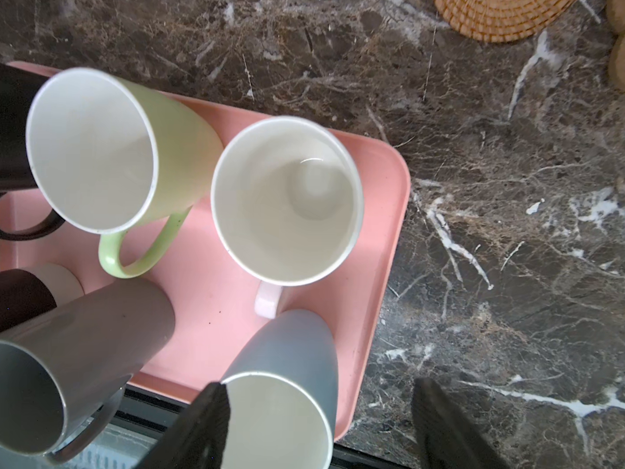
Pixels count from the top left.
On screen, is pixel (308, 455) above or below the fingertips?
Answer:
below
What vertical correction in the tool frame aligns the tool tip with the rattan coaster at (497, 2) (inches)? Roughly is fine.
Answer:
up 5 inches
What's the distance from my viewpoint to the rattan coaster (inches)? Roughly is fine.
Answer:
approximately 8 inches
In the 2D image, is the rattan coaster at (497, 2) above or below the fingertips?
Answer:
above
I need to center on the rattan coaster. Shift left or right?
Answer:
right
